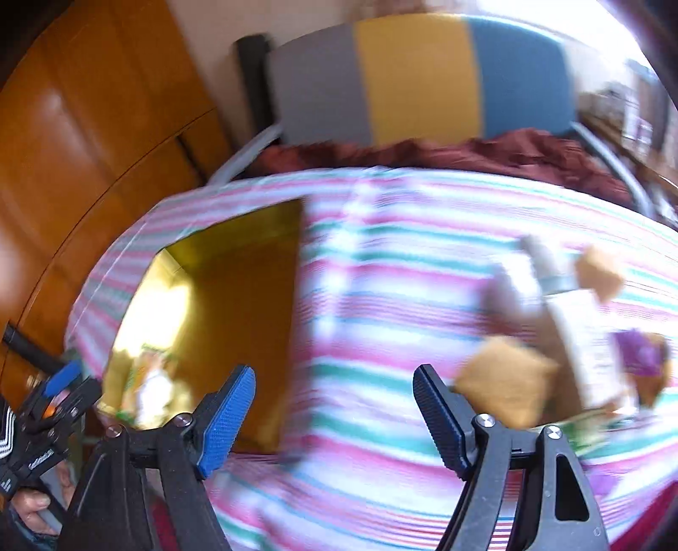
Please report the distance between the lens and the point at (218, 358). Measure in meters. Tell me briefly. Close to 0.261 m.
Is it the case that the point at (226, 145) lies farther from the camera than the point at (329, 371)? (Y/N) Y
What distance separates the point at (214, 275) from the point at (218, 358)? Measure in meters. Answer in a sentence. That's roughly 0.138 m.
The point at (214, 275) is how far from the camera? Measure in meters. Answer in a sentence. Its depth is about 0.347 m.
